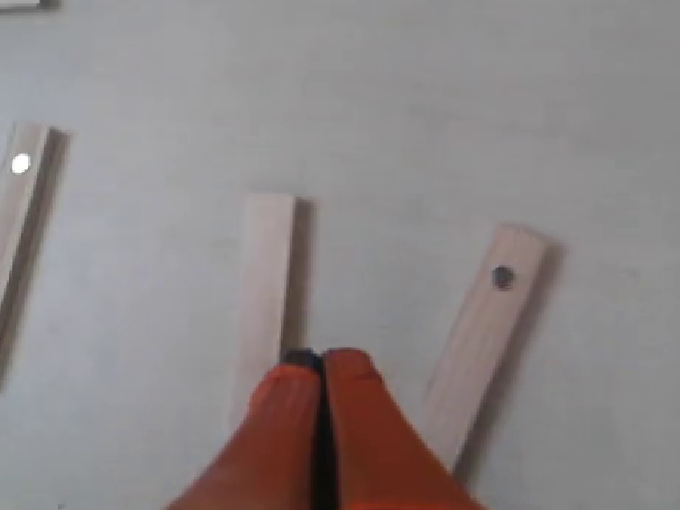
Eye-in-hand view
Prompt: Looking at this photo, what's the depth of the plain stick near column 261, row 292? Roughly is fine. Answer in a sentence.
Response: It's about 274 mm away.

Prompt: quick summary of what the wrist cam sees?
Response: Orange-red gripper fingers are over a pale surface with a few flat wooden sticks spread out on it, some marked with a dot.

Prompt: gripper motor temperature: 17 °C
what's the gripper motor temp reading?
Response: The gripper motor is reading 17 °C.

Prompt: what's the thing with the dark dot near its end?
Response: It's a flat strip of light wood.

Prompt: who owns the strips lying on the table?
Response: Can't tell who owns them from the photo.

Prompt: How far does the camera sit from the spot at column 190, row 411? Roughly is fine. Answer in a sentence.
Response: The spot at column 190, row 411 sits about 274 mm away.

Prompt: If you stretched a string from the spot at column 190, row 411 straight to the plain stick near column 261, row 292, how long would it be? Roughly is fine. Answer in a sentence.
Response: It's about 50 mm.

